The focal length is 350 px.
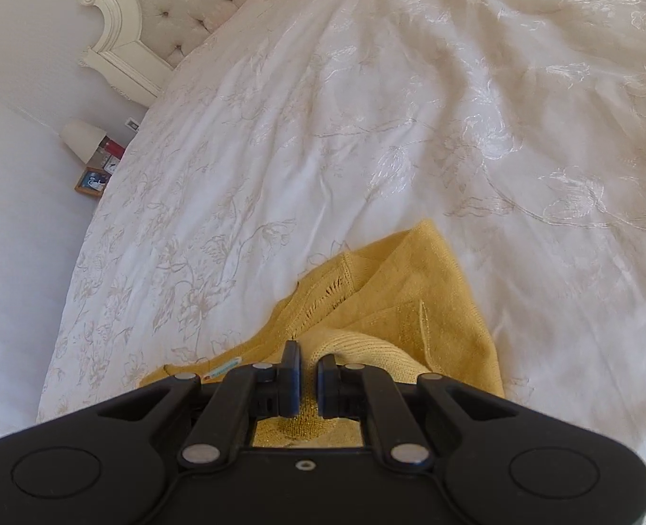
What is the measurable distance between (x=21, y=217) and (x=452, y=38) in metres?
1.67

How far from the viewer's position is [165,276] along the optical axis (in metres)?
0.45

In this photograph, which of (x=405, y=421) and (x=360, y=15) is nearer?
(x=405, y=421)

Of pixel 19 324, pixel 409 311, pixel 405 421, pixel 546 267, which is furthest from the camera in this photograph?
pixel 19 324

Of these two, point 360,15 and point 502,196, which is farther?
point 360,15

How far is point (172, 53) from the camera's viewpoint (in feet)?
3.92

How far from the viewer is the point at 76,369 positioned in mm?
527

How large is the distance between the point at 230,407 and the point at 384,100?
1.111 feet

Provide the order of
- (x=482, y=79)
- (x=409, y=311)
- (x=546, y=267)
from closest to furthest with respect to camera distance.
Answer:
1. (x=546, y=267)
2. (x=409, y=311)
3. (x=482, y=79)

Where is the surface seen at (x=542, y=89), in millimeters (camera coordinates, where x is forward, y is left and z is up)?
(212, -173, 136)

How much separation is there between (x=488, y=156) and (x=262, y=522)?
253 mm

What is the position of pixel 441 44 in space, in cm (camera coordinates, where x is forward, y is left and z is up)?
(31.7, -13.1, 23.8)

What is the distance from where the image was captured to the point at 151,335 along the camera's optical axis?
1.347 ft

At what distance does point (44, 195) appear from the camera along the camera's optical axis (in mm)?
1243

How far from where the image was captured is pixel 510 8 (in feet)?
0.88

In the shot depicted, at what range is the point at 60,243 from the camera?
1.27 meters

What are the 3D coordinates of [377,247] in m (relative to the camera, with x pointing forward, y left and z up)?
(0.246, -0.038, 0.010)

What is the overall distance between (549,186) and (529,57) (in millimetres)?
143

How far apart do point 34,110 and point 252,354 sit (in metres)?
1.85

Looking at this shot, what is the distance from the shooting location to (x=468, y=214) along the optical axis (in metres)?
0.22

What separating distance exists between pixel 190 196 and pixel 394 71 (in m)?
0.35

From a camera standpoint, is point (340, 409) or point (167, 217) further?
point (167, 217)

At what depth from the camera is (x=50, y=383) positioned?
0.56 meters
